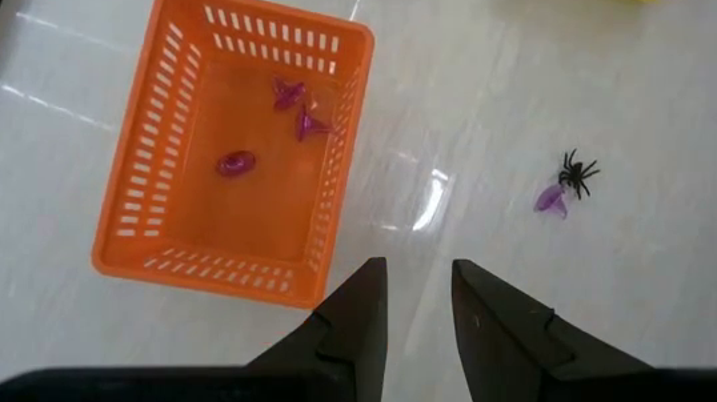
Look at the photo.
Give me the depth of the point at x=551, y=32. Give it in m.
about 0.301 m
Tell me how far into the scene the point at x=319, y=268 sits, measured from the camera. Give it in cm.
about 22.3 cm
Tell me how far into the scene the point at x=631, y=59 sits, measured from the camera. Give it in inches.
about 12.0 in
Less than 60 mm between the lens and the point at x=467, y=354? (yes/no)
no
